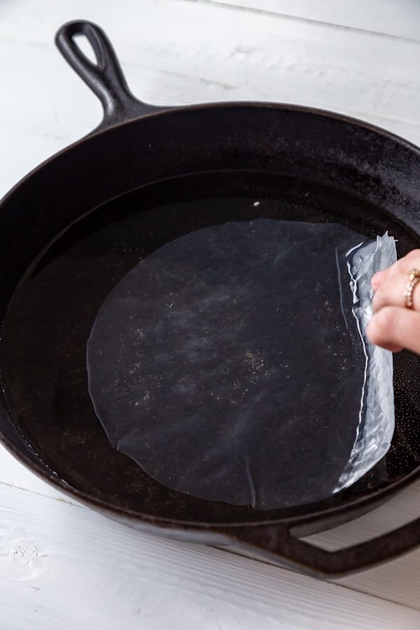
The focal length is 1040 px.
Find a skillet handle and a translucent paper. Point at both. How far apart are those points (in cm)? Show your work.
Skillet handle: at (101, 72), depth ≈ 80.1 cm
Translucent paper: at (247, 362), depth ≈ 73.3 cm
Offset in the image plane ≈ 24.5 cm
Depth offset = 80.1 - 73.3 = 6.8 cm
Total distance = √(offset in the image plane² + depth offset²) = √(24.5² + 6.8²) = 25.4 cm
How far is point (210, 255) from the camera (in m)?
0.790
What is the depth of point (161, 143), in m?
0.824
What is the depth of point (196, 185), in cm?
82.9
